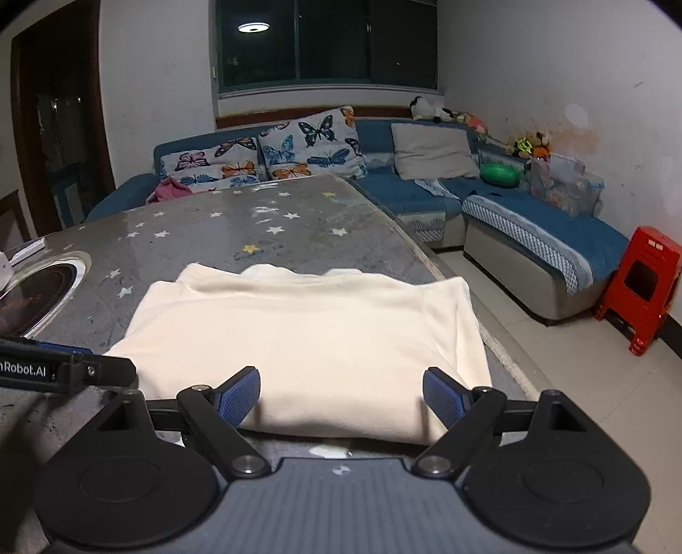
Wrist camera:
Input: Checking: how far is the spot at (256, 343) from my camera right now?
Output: 20.7 cm
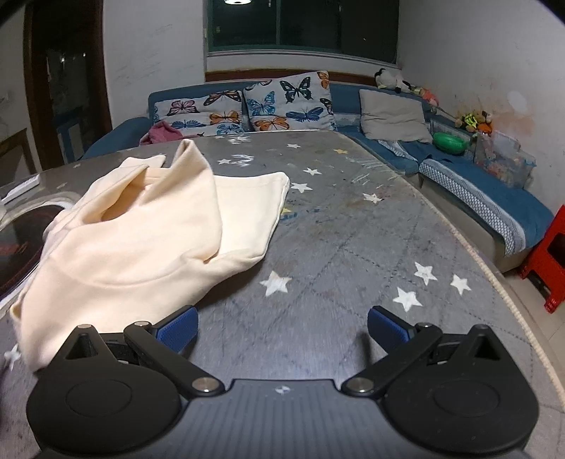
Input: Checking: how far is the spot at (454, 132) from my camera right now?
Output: 160.7 cm
